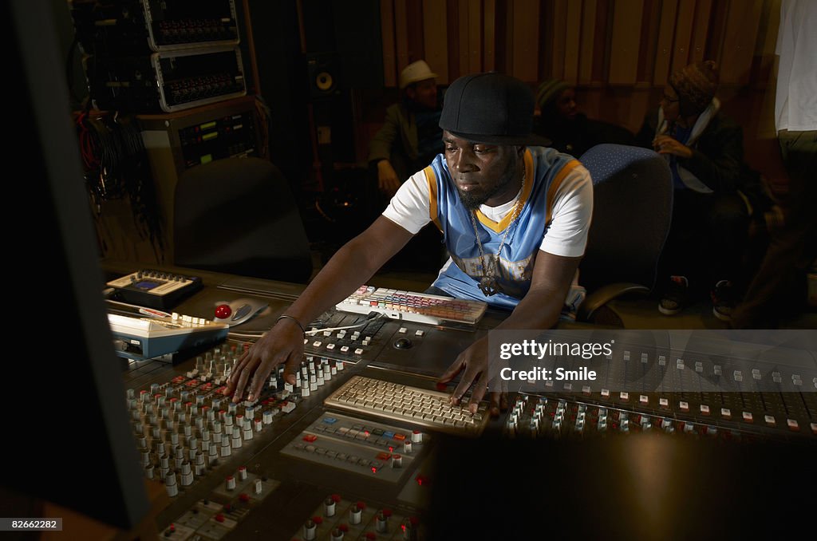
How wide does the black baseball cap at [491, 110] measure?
Roughly 157 mm

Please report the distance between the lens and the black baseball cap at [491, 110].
Roughly 1670 mm

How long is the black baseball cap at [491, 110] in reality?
Roughly 251 mm

